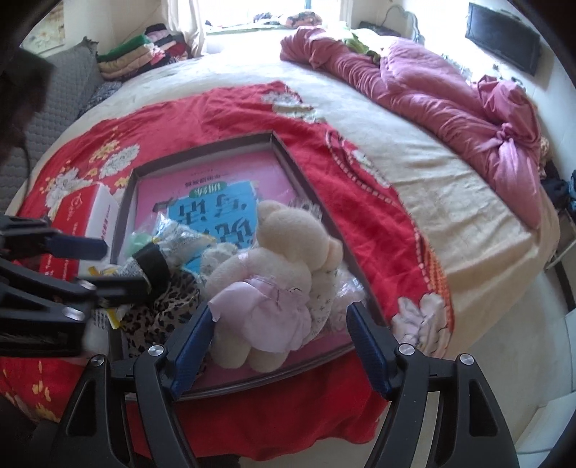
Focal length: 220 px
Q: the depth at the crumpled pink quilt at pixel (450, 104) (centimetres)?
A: 37.4
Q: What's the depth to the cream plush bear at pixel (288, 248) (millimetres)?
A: 124
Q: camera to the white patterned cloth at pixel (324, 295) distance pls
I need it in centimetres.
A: 13.4
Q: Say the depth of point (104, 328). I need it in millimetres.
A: 134
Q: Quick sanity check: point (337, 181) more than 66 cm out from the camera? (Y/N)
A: N
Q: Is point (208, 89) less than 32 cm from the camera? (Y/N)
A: N
